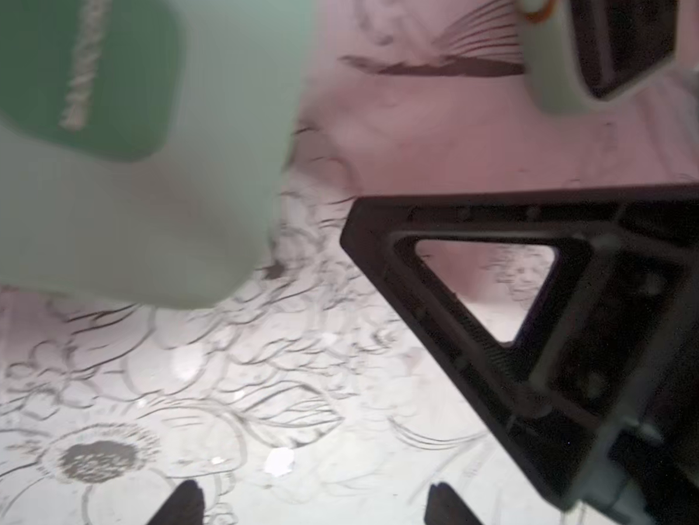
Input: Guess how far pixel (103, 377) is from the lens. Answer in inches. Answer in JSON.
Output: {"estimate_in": 4.8}
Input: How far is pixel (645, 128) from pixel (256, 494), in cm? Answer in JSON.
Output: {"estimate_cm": 26.5}
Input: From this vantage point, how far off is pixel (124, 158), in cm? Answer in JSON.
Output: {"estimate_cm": 9.1}
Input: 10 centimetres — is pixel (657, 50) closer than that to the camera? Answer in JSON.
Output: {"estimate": false}
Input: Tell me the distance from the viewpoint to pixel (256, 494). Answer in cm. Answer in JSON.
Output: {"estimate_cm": 15.4}
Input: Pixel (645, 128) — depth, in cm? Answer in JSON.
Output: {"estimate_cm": 23.2}
